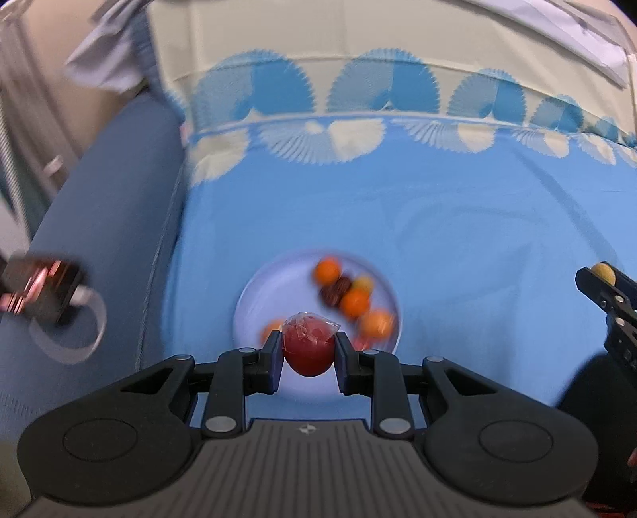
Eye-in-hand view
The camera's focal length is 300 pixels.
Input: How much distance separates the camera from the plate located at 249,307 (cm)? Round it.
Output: ~36 centimetres.
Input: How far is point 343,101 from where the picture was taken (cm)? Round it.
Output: ~57 centimetres.
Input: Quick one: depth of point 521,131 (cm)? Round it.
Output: ~58 centimetres.
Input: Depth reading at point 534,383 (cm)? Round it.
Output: ~27 centimetres.
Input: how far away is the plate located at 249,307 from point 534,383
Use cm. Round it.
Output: ~38 centimetres.
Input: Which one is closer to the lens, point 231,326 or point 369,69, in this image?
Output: Point 231,326.
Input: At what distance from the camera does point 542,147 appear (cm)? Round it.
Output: ~55 centimetres.
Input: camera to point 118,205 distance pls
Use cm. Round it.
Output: ~33 centimetres.
